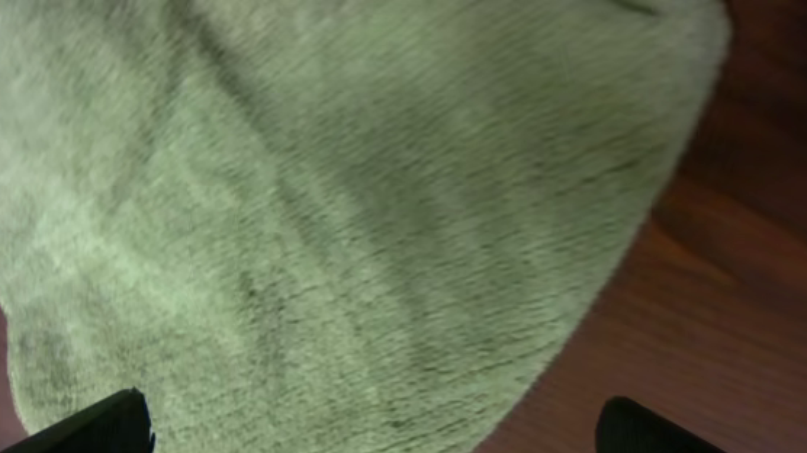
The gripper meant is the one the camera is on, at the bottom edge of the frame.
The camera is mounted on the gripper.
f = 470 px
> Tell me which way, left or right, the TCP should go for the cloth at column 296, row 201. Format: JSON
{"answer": "left"}
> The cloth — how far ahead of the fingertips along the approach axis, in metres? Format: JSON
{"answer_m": 0.08}
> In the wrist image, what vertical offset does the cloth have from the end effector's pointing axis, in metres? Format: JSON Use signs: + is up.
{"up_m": 0.02}
